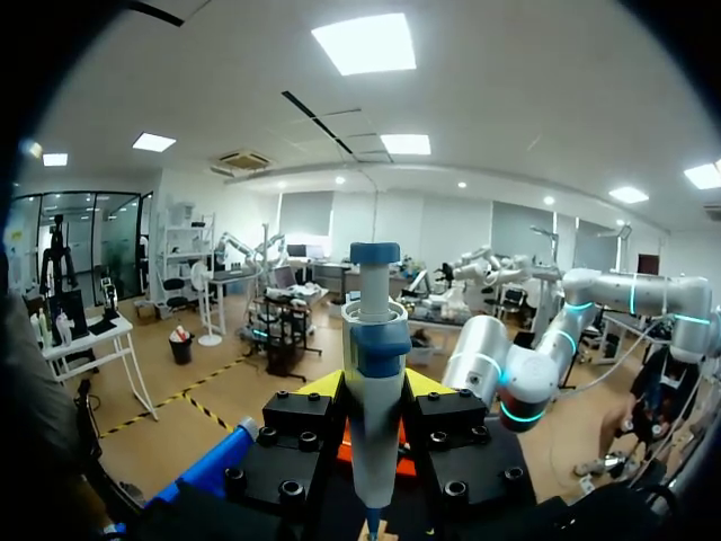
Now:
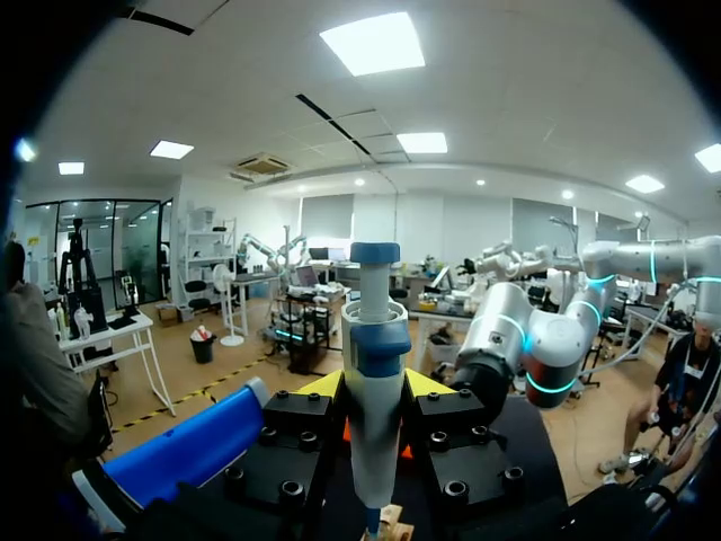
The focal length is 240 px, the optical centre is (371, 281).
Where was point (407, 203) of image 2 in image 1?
[387, 202]
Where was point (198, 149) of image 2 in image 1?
[181, 142]
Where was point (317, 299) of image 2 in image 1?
[294, 302]
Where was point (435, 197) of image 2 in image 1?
[415, 198]
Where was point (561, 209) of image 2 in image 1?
[542, 213]
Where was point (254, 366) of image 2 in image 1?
[232, 367]
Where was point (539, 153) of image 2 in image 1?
[523, 160]
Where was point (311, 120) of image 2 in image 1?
[295, 117]
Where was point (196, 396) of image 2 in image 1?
[177, 399]
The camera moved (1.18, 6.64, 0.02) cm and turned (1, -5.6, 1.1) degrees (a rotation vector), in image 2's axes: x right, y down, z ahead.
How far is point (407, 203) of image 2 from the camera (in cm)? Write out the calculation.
Same point in image 1: (387, 202)
Lens distortion: small
With the camera's turn undone = (387, 202) rotated by (-1, 5.6, -1.1) degrees = (409, 205)
Disparity in x = 409 - 407 = 2 px, too small to triangulate
Depth by eye ≈ 521.8 cm
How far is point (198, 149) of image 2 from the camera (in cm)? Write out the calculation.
Same point in image 1: (181, 142)
Lens distortion: too large to triangulate
Depth by eye ≈ 233.9 cm
